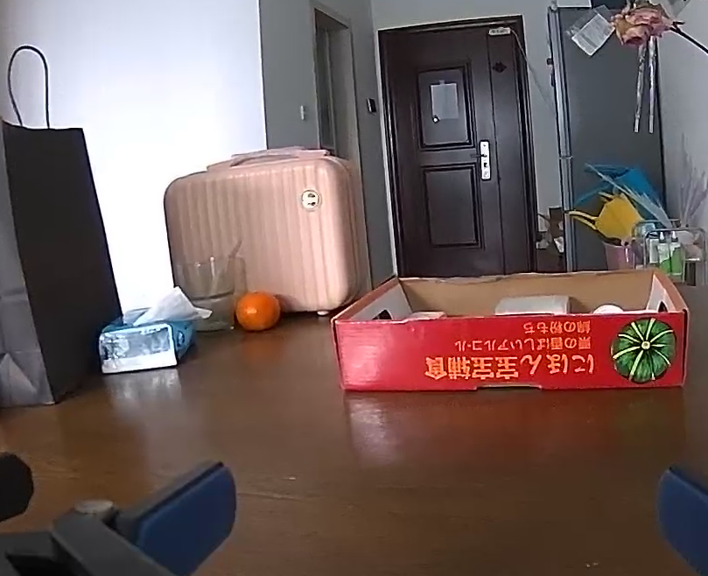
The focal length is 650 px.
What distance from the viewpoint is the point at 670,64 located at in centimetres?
264.6

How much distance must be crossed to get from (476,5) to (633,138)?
2.306 meters

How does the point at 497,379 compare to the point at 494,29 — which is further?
the point at 494,29

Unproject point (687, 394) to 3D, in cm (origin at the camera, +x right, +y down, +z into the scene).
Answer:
(28.2, 9.0, 49.7)

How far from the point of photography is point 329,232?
0.945 meters

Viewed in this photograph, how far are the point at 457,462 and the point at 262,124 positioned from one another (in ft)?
9.651

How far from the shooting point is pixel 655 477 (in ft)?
1.228

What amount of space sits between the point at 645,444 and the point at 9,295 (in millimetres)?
654

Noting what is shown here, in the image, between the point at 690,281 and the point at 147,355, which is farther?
the point at 690,281

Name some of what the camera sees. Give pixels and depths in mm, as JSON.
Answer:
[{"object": "tissue pack", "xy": [142, 338], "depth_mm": 775}, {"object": "orange", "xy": [257, 310], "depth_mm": 909}, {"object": "black paper bag", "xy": [27, 251], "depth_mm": 668}, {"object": "brown wooden table", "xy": [490, 470], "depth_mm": 422}, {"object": "shallow red cardboard box", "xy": [508, 362], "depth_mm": 562}]

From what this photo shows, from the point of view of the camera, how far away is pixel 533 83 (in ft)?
15.768

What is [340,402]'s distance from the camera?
0.599 meters

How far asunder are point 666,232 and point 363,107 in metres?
3.035

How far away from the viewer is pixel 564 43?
3.121m

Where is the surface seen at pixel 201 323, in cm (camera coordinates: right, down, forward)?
(-22.0, 4.9, 92.2)

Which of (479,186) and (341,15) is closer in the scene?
(341,15)

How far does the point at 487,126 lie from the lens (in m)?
4.985

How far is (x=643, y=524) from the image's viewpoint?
0.325m
